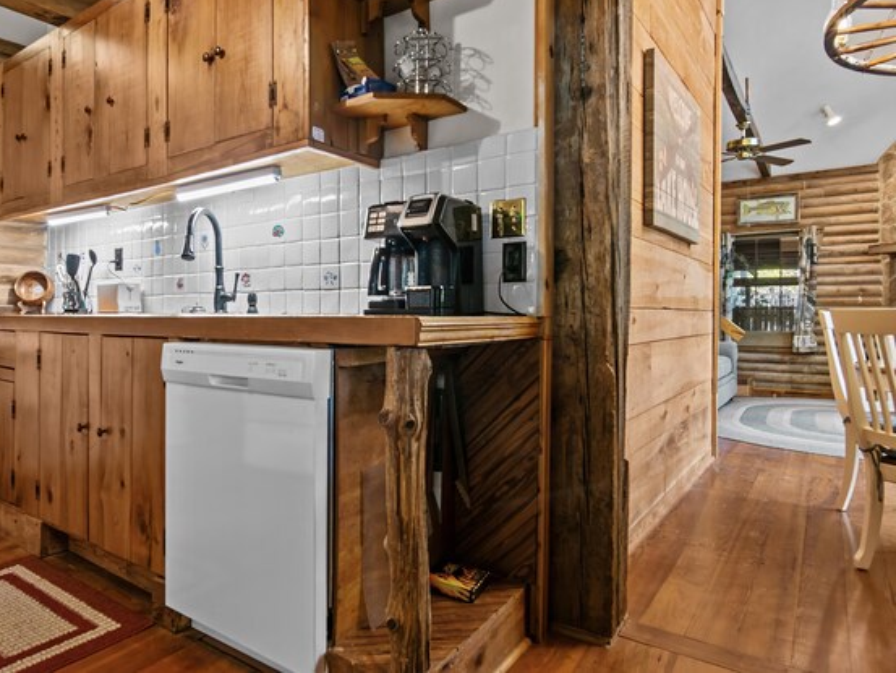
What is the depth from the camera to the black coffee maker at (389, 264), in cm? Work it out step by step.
Opposite edges: (389, 201), (390, 313)
Real size across the line of sight ≈ 36.1 cm
Apparent size = √((390 - 389)² + (313 - 201)²) = 112 px
Focal length ≈ 590 px
Distance = focal length × real size / apparent size = 590 × 36.1 / 112 = 190.2 cm
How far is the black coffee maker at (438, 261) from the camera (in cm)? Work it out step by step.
Opposite edges: (440, 193), (441, 315)
Real size across the line of sight ≈ 35.5 cm
Apparent size = √((441 - 440)² + (315 - 193)²) = 122 px
Distance = focal length × real size / apparent size = 590 × 35.5 / 122 = 171.7 cm
